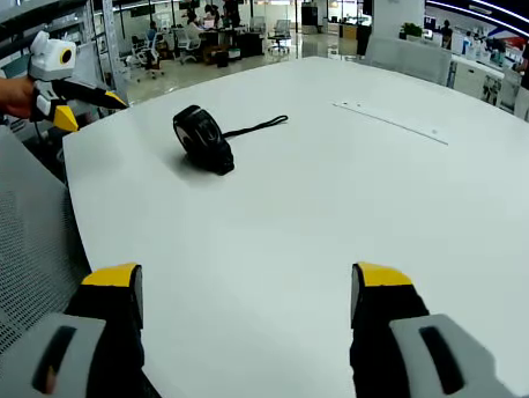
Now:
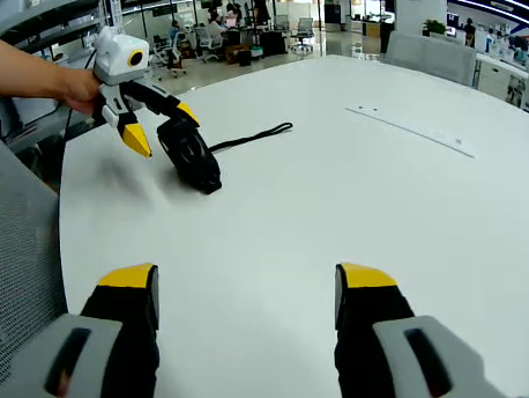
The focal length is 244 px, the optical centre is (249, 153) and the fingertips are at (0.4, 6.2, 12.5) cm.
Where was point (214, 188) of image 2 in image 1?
[228, 170]
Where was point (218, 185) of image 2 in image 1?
[232, 168]
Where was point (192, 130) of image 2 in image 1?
[208, 116]
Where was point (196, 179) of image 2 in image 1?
[212, 163]
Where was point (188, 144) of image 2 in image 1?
[208, 128]
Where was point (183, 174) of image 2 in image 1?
[195, 159]
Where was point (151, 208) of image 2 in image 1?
[170, 190]
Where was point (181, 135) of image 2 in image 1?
[201, 121]
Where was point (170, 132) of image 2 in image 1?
[188, 118]
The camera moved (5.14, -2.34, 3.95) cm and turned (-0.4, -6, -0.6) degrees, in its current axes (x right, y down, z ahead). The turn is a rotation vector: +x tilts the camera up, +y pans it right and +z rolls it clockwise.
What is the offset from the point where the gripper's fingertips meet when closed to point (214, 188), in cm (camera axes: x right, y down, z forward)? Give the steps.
Match in image 1: (228, 170)
Lens distortion: small
Corrected for the turn = (228, 170) rotated by (0.4, 6, 0.6) degrees = (253, 168)
Parallax in x = 253 − 214 = 39 px
Pixels from centre = 253 − 249 = 4 px
Depth = (focal length × move right − pixels from centre × move ahead) / parallax = (244 × 5.14 − 4 × 3.95) / 39 = (1254.16 − 15.8) / 39 = 1238.36 / 39 = 31.8 cm
Right of the camera = (x − centre x) × depth / focal length = (214 − 249) × 31.8 / 244 = -4.6 cm
Down from the camera = (y − centre y) × depth / focal length = (188 − 153) × 31.8 / 244 = 4.6 cm
From the fingertips = (right, down, depth) − fingertips = (-4.6, 4.6, 31.8) − (0.4, 6.2, 12.5) = (-5.0, -1.6, 19.3) cm
Between the fingers? no
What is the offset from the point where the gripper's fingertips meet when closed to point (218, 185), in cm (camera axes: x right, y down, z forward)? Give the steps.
Match in image 1: (232, 168)
Lens distortion: small
Corrected for the turn = (232, 168) rotated by (0.4, 6, 0.6) degrees = (257, 166)
Parallax in x = 257 − 218 = 39 px
Pixels from centre = 257 − 249 = 8 px
Depth = (focal length × move right − pixels from centre × move ahead) / parallax = (244 × 5.14 − 8 × 3.95) / 39 = (1254.16 − 31.6) / 39 = 1222.56 / 39 = 31.3 cm
Right of the camera = (x − centre x) × depth / focal length = (218 − 249) × 31.3 / 244 = -4.0 cm
Down from the camera = (y − centre y) × depth / focal length = (185 − 153) × 31.3 / 244 = 4.1 cm
From the fingertips = (right, down, depth) − fingertips = (-4.0, 4.1, 31.3) − (0.4, 6.2, 12.5) = (-4.4, -2.1, 18.8) cm
Between the fingers? no
